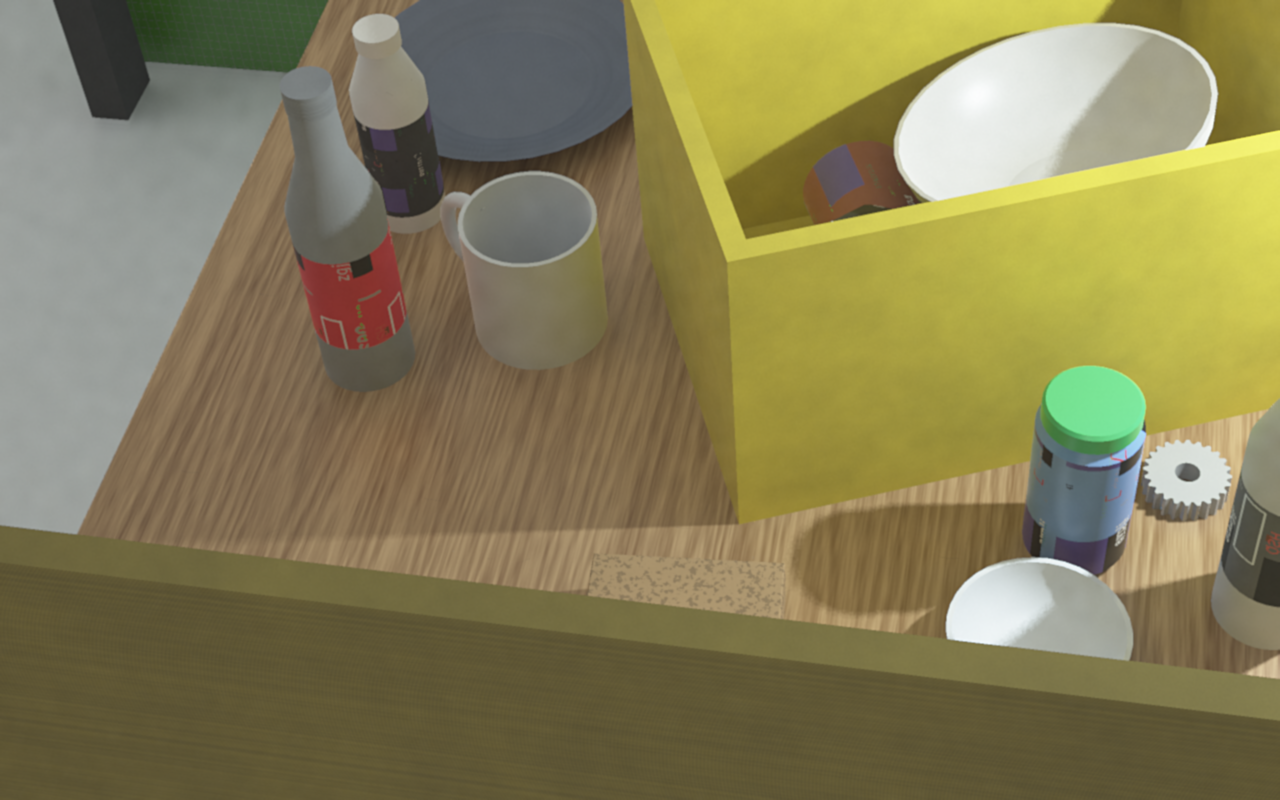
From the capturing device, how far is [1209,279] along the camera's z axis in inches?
46.59

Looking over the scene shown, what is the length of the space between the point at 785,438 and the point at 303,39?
5.967ft

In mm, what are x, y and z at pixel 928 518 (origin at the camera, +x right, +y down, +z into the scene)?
(173, 71, 1244)

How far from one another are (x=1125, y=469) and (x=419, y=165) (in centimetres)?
52.9

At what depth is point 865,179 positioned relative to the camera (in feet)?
4.252

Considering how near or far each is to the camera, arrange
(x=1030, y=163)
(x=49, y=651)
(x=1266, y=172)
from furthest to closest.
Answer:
(x=1030, y=163), (x=1266, y=172), (x=49, y=651)

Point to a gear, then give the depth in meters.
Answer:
(1180,492), 1.226 meters

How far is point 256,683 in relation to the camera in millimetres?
947

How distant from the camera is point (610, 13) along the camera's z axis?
1563mm

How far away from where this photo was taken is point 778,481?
122.9 cm

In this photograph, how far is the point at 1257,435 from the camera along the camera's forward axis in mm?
1080

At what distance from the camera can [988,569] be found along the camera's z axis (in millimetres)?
1178

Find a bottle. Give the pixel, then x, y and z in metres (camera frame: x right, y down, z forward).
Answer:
(395, 126), at (-0.161, -0.180, 1.370)

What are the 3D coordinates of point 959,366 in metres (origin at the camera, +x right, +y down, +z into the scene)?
(0.183, -0.019, 1.190)

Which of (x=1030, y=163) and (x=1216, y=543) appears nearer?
(x=1216, y=543)

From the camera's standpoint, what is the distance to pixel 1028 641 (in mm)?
1175

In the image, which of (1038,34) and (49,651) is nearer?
(49,651)

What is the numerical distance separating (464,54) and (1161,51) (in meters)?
0.536

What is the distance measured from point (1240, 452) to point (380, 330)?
53.6 centimetres
